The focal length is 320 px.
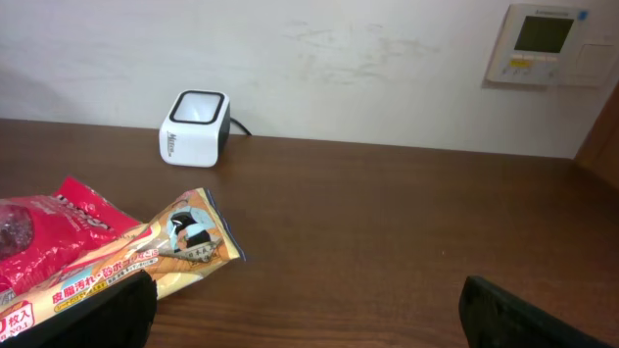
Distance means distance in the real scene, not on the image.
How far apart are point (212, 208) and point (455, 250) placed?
28.5 cm

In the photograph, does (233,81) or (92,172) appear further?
(233,81)

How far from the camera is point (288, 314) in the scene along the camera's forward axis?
11.07 inches

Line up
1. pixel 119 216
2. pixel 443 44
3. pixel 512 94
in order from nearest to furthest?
pixel 119 216, pixel 443 44, pixel 512 94

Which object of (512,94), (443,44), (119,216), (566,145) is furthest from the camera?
(566,145)

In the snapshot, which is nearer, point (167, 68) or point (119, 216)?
point (119, 216)

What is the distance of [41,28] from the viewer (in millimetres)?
534

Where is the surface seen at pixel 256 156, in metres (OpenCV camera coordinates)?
(-0.093, -0.031, 0.553)

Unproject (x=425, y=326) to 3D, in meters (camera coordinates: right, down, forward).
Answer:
(0.103, 0.136, 0.282)

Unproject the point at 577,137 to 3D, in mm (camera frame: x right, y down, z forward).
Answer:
(547, -74, 647)

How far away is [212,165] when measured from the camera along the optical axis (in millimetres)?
495

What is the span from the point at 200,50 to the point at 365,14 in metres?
0.292

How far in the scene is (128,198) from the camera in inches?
16.27

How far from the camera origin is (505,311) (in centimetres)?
7.4

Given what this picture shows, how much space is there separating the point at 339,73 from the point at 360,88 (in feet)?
0.165

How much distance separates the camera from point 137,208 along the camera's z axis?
39.8 centimetres

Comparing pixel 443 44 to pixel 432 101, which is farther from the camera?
pixel 432 101

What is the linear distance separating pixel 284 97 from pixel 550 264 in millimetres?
471

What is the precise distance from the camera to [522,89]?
596 millimetres

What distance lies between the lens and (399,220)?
422 millimetres

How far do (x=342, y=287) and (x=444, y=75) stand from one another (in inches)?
17.74

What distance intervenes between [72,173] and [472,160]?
678 millimetres

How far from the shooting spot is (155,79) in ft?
1.896
